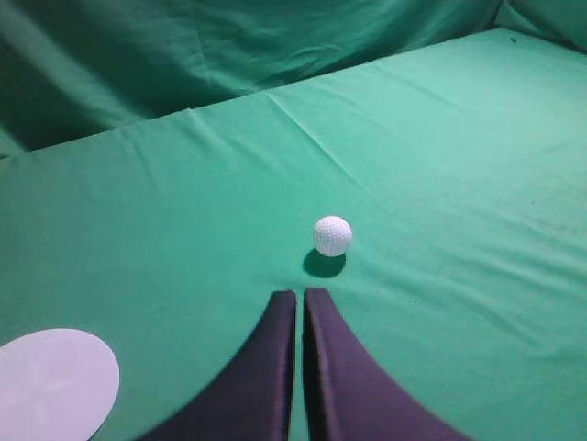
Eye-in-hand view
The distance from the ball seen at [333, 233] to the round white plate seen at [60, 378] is 243 millimetres.
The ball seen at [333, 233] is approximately 35 millimetres in width.
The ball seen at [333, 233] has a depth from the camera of 408 millimetres.
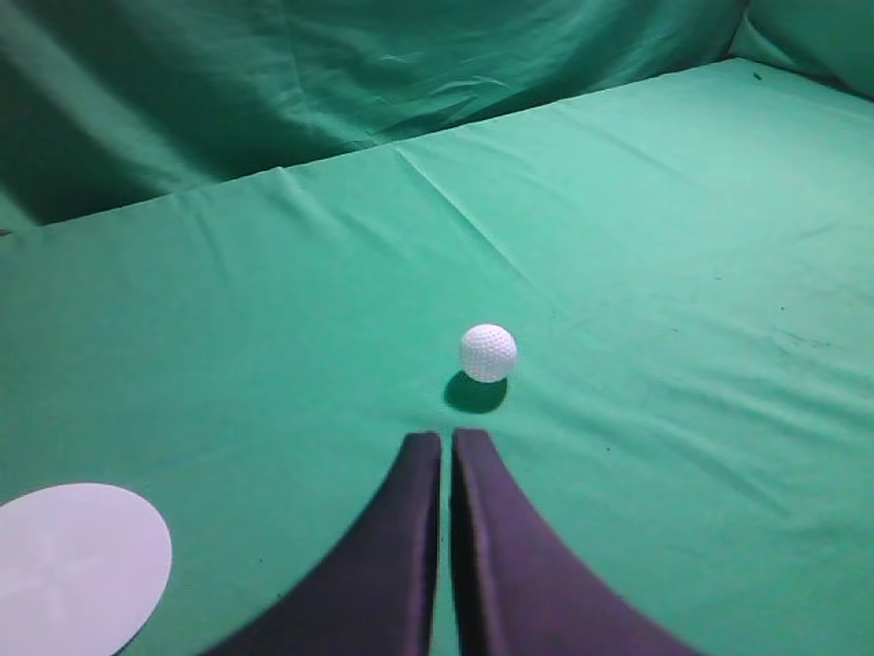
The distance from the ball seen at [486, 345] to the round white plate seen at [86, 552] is 242 millimetres.
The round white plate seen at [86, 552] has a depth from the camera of 342 millimetres.
